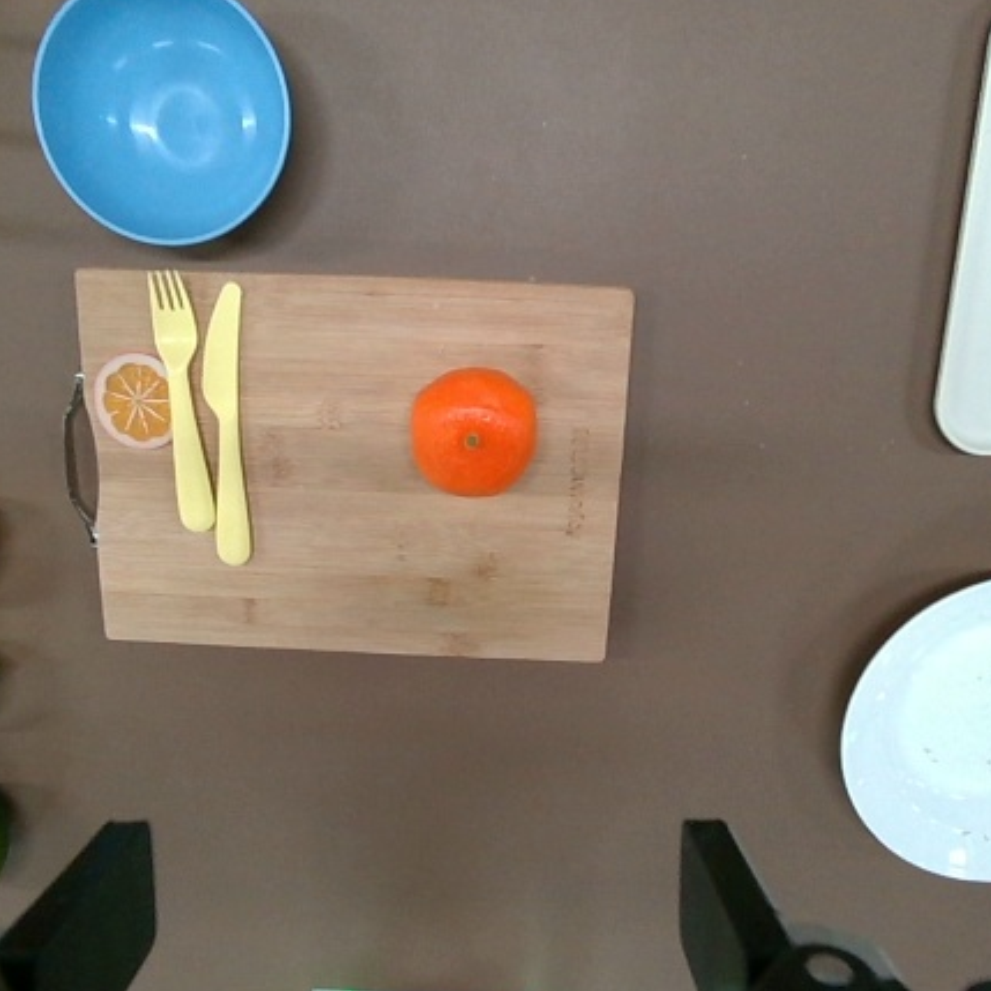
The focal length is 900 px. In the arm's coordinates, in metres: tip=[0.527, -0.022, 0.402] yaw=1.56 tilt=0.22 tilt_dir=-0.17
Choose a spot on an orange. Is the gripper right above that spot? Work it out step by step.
Orange: at (477, 412)
Where the gripper would land: (478, 431)
Gap right in the image ~ 0.000 m
Gap up in the image ~ 0.010 m
Image right, in the arm's axes = (cos(yaw), sin(yaw)) = (cos(1.56), sin(1.56)) = (0.011, 1.000)
Image up, in the arm's axes = (-sin(yaw), cos(yaw)) = (-1.000, 0.011)
Move = gap right * image right + gap up * image up = 0.000 * (0.011, 1.000) + 0.010 * (-1.000, 0.011) = (-0.010, 0.000) m
Goal = tip + move = (0.527, -0.022) + (-0.010, 0.000) = (0.517, -0.022) m
Length of the move = sqrt((-0.010)**2 + 0.000**2) = 0.010 m
Lined up (within 0.02 m)? 0.010 < 0.02, so yes
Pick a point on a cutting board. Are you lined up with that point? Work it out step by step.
Cutting board: at (373, 562)
Where the gripper would land: (478, 431)
Gap right in the image ~ -0.069 m
Gap up in the image ~ -0.097 m
Image right, in the arm's axes = (cos(yaw), sin(yaw)) = (cos(1.56), sin(1.56)) = (0.011, 1.000)
Image up, in the arm's axes = (-sin(yaw), cos(yaw)) = (-1.000, 0.011)
Move = gap right * image right + gap up * image up = -0.069 * (0.011, 1.000) + (-0.097) * (-1.000, 0.011) = (0.096, -0.070) m
Goal = tip + move = (0.527, -0.022) + (0.096, -0.070) = (0.623, -0.092) m
Length of the move = sqrt(0.096**2 + (-0.070)**2) = 0.119 m
Lined up (within 0.02 m)? 0.119 >= 0.02, so no
